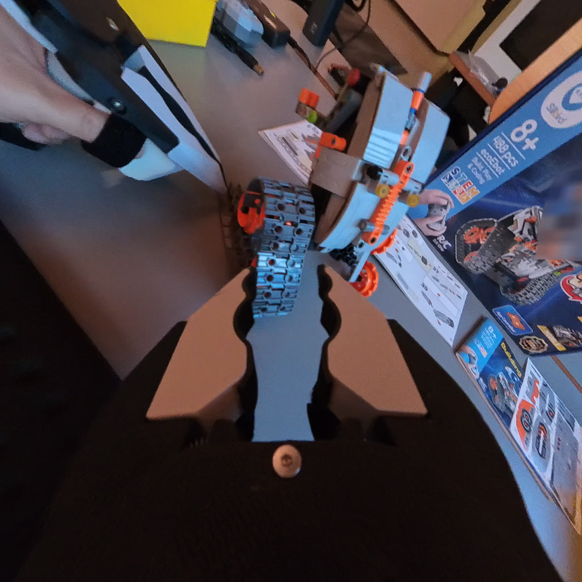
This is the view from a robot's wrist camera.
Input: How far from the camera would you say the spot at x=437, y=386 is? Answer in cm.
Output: That's 6.9 centimetres.
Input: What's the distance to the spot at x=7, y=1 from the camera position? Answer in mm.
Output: About 106 millimetres from the camera.
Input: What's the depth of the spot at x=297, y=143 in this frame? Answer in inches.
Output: It's about 13.3 inches away.
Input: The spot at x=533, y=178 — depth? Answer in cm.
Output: 28.7 centimetres.
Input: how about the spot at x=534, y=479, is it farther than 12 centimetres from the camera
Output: yep
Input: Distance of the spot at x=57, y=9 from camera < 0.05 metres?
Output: nope
